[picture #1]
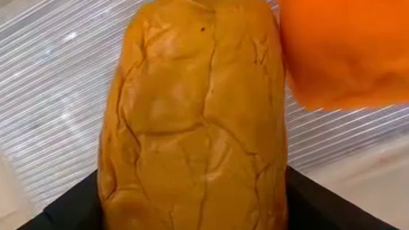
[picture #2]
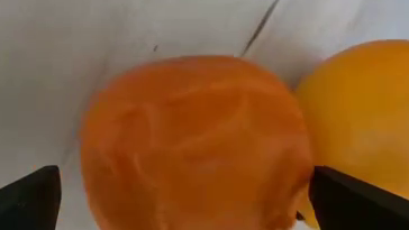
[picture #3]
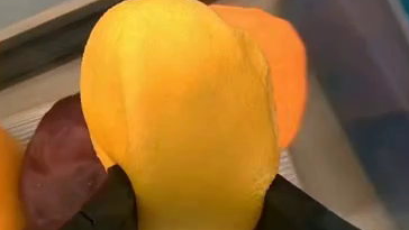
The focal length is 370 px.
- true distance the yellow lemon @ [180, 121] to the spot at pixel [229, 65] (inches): 0.7
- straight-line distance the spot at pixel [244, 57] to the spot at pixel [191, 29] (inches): 0.6
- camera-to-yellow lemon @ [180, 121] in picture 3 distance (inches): 3.4
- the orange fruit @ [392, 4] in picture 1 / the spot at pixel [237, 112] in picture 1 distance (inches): 1.9
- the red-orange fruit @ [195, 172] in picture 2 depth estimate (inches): 3.6
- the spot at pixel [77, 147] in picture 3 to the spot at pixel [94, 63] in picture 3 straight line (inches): 2.3
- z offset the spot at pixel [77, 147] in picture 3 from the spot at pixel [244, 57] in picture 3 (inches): 2.1
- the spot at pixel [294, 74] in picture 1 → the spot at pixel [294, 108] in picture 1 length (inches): 2.1
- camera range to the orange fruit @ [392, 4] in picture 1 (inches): 3.7
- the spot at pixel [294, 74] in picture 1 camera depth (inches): 4.4
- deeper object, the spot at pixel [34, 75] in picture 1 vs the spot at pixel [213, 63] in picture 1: spot at pixel [34, 75] in picture 1
